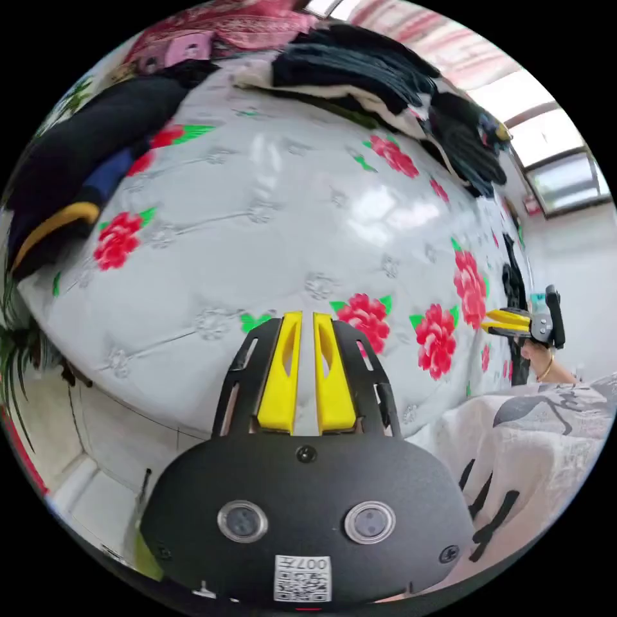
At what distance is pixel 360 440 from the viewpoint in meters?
0.049

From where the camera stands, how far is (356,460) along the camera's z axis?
4.3cm
